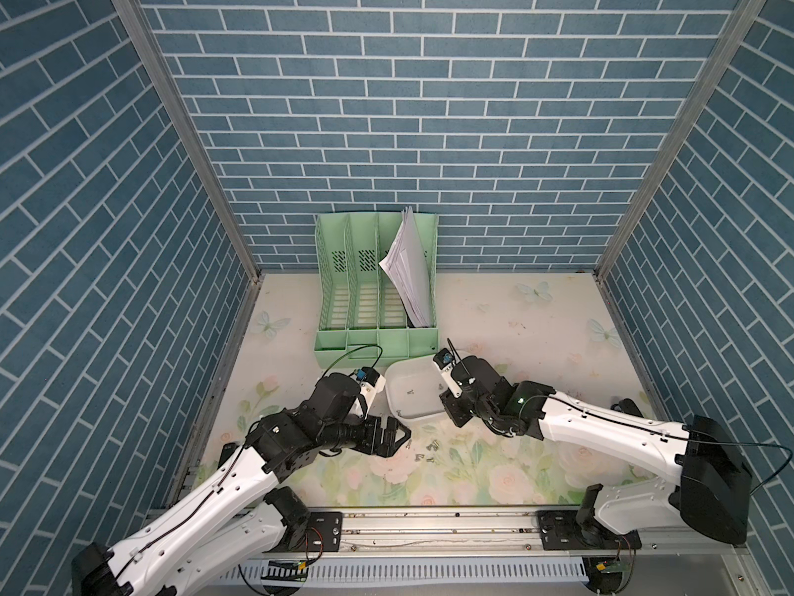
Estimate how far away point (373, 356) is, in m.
0.988
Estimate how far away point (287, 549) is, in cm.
66.3
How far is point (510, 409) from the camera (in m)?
0.584
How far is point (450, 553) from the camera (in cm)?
73.6
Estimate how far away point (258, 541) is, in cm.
58.4
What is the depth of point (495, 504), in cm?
79.2
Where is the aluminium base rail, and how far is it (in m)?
(401, 533), 0.764 m
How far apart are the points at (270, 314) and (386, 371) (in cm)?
44.2
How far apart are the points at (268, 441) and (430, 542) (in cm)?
43.6
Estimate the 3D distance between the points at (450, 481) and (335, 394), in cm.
42.9
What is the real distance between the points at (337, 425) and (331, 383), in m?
0.087
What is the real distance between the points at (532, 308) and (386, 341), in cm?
47.5
